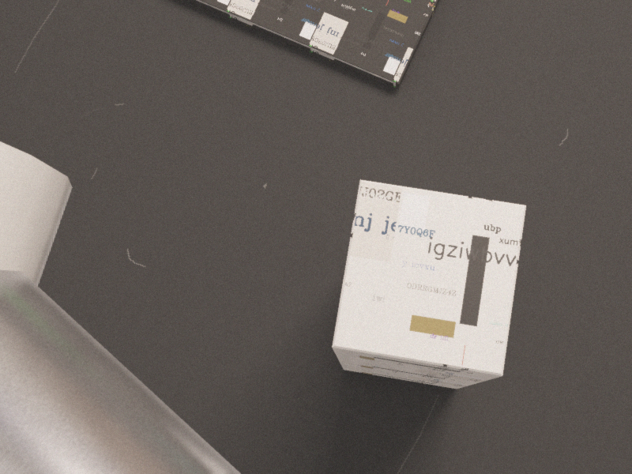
additional distance the spot at pixel (505, 454) beyond the box at (428, 286)	17.9 centimetres
Distance (the spot at pixel (402, 13), the box at (428, 286))	26.5 centimetres
direct distance the spot at pixel (487, 422)–the spot at pixel (13, 66)	35.8 centimetres
depth at the spot at pixel (13, 66)	61.9 centimetres
